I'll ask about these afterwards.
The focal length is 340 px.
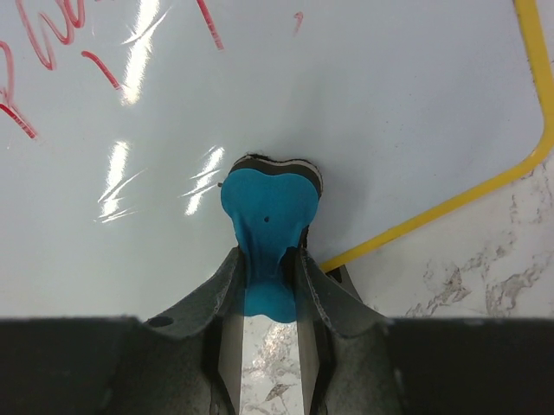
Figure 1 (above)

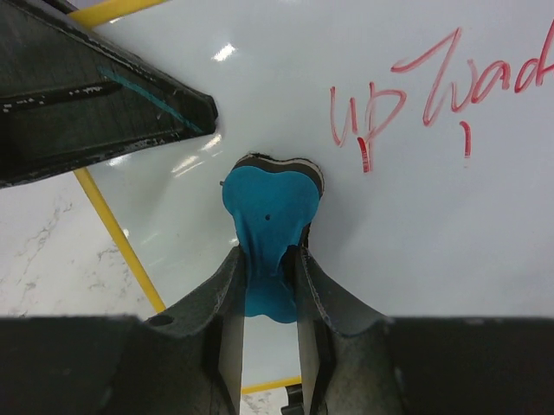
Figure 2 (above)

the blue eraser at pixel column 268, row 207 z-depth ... 5 inches.
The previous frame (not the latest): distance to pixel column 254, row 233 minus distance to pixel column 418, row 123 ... -2 inches.
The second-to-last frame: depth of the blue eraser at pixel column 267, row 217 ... 5 inches.
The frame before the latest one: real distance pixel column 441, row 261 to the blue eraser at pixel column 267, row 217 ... 4 inches.
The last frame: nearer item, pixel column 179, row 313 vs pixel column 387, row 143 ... Pixel column 179, row 313.
